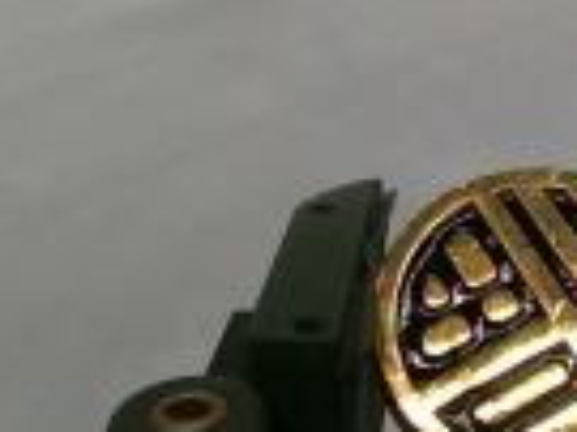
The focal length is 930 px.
What is the depth value of the surface at (506, 348)?
[A] 86 millimetres
[B] 121 millimetres
=> [A] 86 millimetres
Is distance camera to the surface at (408, 168) smaller than 100 millimetres?
[A] No
[B] Yes
=> [A] No
How much more remote from the camera is the surface at (23, 6) than the surface at (138, 357)?
[A] 88 millimetres
[B] 55 millimetres
=> [B] 55 millimetres
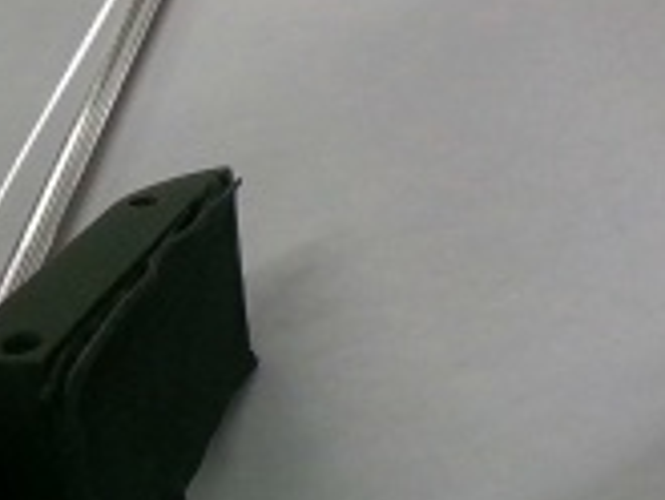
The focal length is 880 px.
What is the depth value of the surface at (586, 42)?
[A] 117 millimetres
[B] 36 millimetres
[C] 20 millimetres
[D] 65 millimetres
=> [A] 117 millimetres
Is distance camera to the surface at (243, 219) smaller than 200 millimetres?
[A] No
[B] Yes
=> [B] Yes
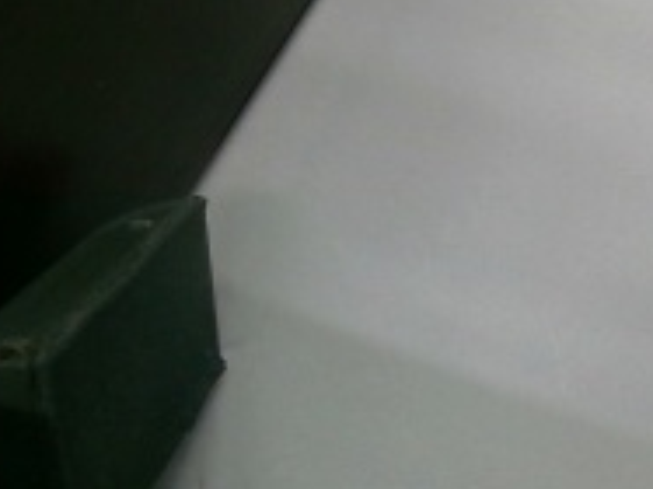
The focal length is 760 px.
What is the depth value of the surface at (469, 26)?
[A] 82 millimetres
[B] 635 millimetres
[C] 162 millimetres
[D] 320 millimetres
=> [C] 162 millimetres
Is distance camera to the surface at (518, 392) smaller than 210 millimetres?
[A] Yes
[B] No
=> [A] Yes
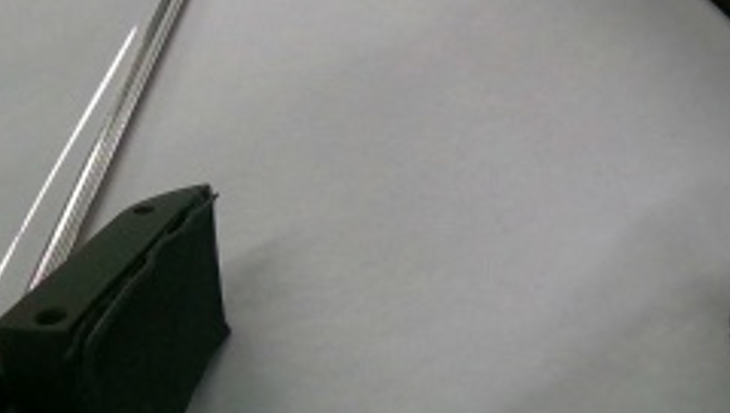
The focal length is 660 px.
What is the depth value of the surface at (618, 50)?
[A] 251 millimetres
[B] 30 millimetres
[C] 123 millimetres
[D] 60 millimetres
=> [C] 123 millimetres
Is distance camera to the surface at (147, 56) smaller than 90 millimetres?
[A] Yes
[B] No
=> [B] No
